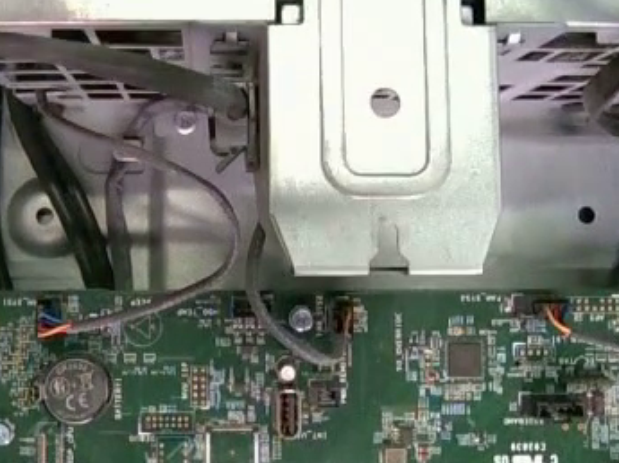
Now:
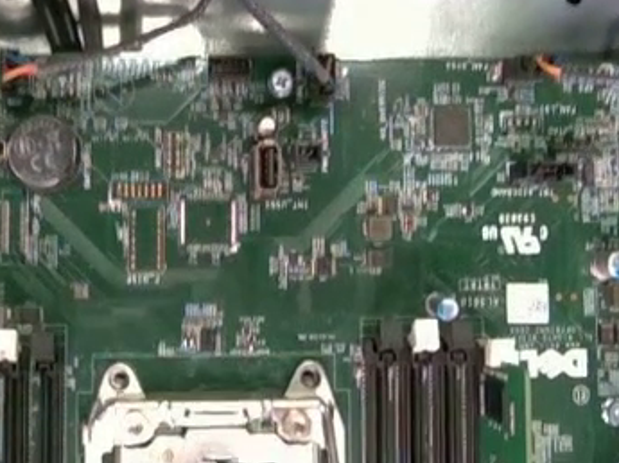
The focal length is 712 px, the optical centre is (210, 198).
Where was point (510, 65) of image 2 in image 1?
[522, 301]
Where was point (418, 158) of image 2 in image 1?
[433, 389]
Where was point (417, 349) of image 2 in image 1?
out of view
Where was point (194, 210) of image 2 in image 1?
[219, 441]
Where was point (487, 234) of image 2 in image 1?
[498, 462]
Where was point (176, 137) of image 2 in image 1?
[202, 371]
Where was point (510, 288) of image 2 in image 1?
out of view
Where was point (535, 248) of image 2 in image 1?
out of view
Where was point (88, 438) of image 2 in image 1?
out of view
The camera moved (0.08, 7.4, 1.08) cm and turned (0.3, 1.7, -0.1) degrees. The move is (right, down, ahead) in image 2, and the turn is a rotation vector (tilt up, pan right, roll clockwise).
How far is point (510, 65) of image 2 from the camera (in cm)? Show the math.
Match in image 1: (522, 301)
Lens distortion: small
Without the rotation = (522, 301) rotated by (-0.3, -1.7, 0.1) degrees = (497, 304)
Parallax in y = 304 - 65 = 239 px
Pixels from centre = 304 - 198 = 106 px
Depth = (focal length · move down - pixels from centre · move ahead) / parallax = (712 · 7.4 - 106 · 1.08) / 239 = (5268.8 - 114.48) / 239 = 5154.32 / 239 = 21.6 cm
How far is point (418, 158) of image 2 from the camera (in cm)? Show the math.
Match in image 1: (433, 389)
Lens distortion: small
Without the rotation = (433, 389) rotated by (-0.3, -1.7, 0.1) degrees = (410, 392)
Parallax in y = 392 - 158 = 234 px
Pixels from centre = 392 - 198 = 194 px
Depth = (focal length · move down - pixels from centre · move ahead) / parallax = (712 · 7.4 - 194 · 1.08) / 234 = (5268.8 - 209.52) / 234 = 5059.28 / 234 = 21.6 cm
